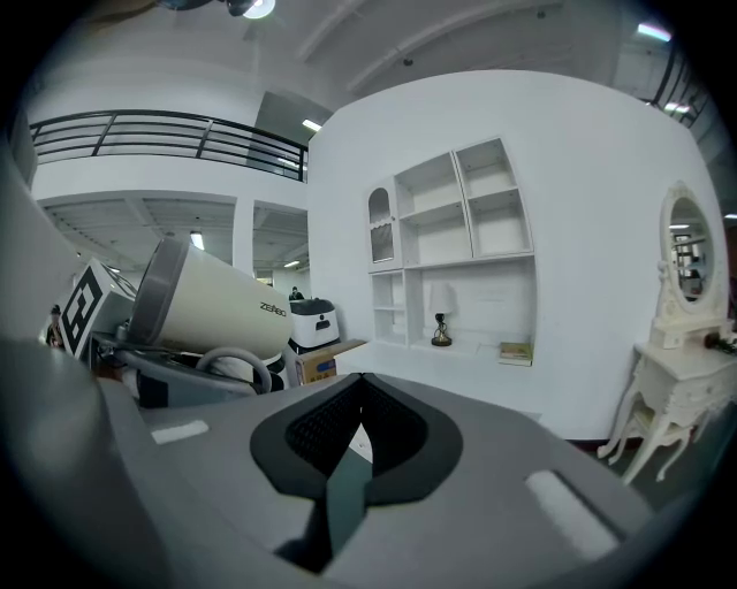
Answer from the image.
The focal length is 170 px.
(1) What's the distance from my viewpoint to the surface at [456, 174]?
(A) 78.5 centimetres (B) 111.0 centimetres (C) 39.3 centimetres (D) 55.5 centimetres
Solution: A
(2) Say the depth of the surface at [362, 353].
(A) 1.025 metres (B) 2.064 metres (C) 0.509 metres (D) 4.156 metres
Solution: A
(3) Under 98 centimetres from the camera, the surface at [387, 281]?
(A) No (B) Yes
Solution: A
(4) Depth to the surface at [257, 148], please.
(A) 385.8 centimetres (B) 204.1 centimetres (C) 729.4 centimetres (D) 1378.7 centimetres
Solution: B
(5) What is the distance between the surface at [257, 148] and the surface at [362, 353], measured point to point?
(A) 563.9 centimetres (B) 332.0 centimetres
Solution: B
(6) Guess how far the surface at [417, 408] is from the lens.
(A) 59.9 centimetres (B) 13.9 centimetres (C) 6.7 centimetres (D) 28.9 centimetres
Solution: C
